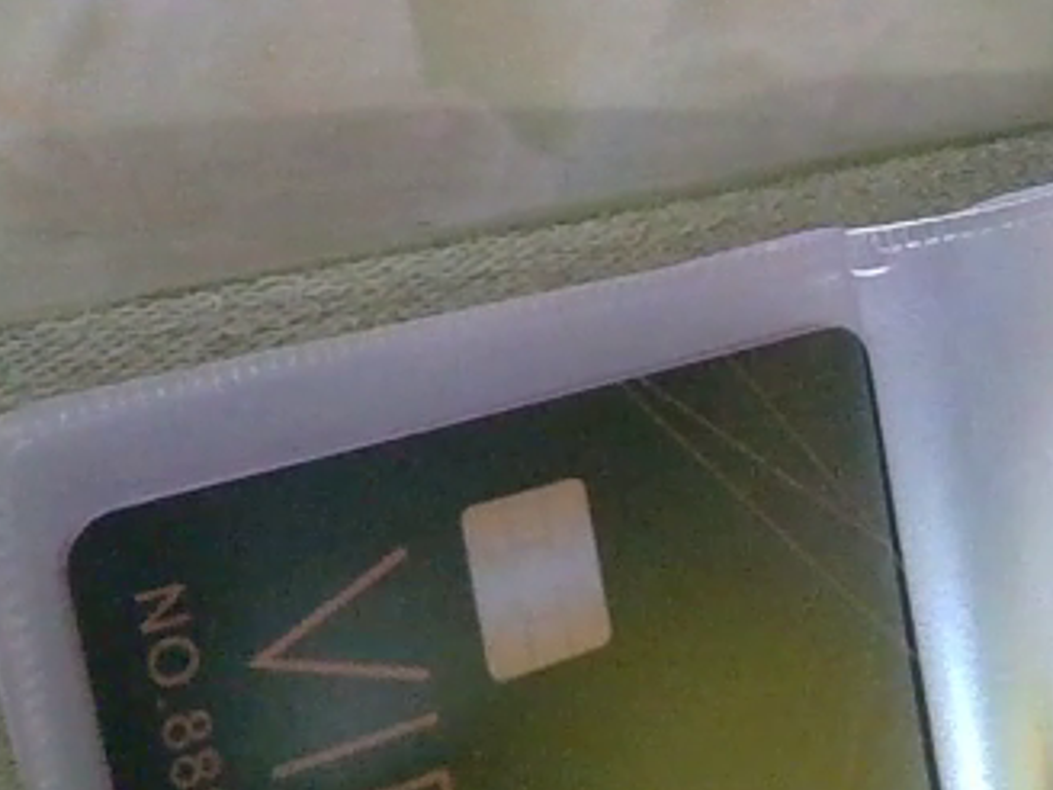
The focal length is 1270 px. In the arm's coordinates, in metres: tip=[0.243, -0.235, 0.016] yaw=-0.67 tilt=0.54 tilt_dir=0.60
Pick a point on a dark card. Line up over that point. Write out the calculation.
Dark card: pixel (512, 724)
Going straight down, the gripper lands at: (573, 692)
Gap right in the picture ~ -0.007 m
Gap up in the picture ~ 0.004 m
Picture right, in the arm's axes = (cos(yaw), sin(yaw)) = (cos(-0.67), sin(-0.67)) = (0.784, -0.621)
Picture up, in the arm's axes = (-sin(yaw), cos(yaw)) = (0.621, 0.784)
Move = gap right * picture right + gap up * picture up = -0.007 * (0.784, -0.621) + 0.004 * (0.621, 0.784) = (-0.003, 0.007) m
New position = tip + move = (0.243, -0.235) + (-0.003, 0.007) = (0.240, -0.228) m
Distance to move = sqrt((-0.003)**2 + 0.007**2) = 0.008 m
Lined up before moving (within 0.02 m)? 0.008 < 0.02, so yes
